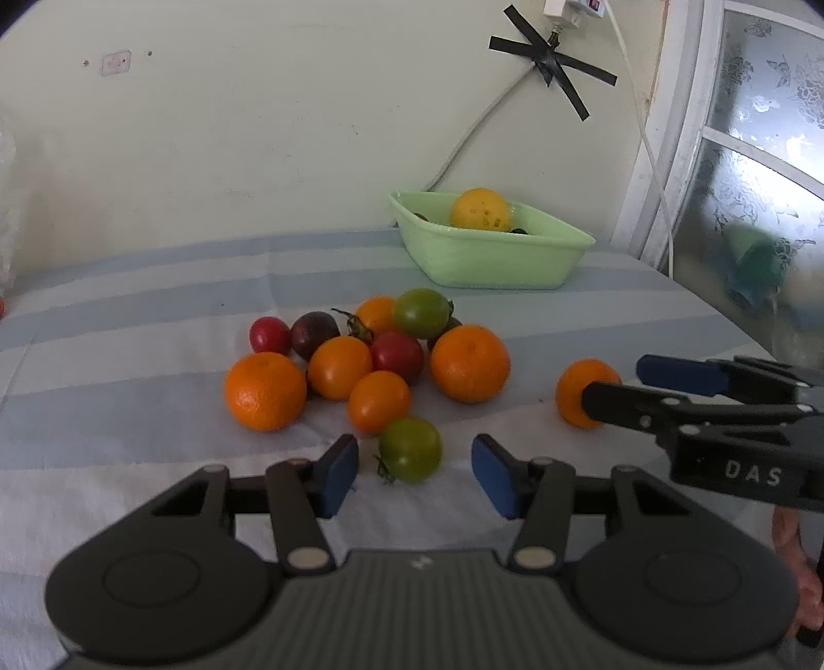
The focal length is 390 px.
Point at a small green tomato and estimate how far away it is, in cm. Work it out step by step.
Position in the image: (411, 450)
Opposite edges: (410, 415), (410, 483)
Size in the image = 483 - 415 = 68 px
Physical size ≈ 2.8 cm
Distance from the camera = focal length * physical size / size in the image = 390 * 2.8 / 68 = 16.1 cm
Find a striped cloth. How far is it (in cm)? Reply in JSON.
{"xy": [129, 335], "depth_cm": 20.6}
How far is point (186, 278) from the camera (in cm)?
28.0
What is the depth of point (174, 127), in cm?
27.6
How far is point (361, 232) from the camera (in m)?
0.422
